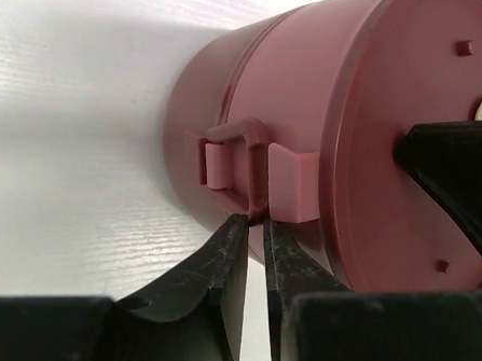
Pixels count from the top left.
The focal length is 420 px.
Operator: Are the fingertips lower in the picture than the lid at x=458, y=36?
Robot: Yes.
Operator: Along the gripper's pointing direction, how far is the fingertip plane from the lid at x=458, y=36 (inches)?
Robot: Something like 2.2 inches.
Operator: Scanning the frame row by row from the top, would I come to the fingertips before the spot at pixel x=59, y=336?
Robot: Yes.
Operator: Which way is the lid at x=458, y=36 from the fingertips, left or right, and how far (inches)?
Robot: I'd say 3.0 inches right.
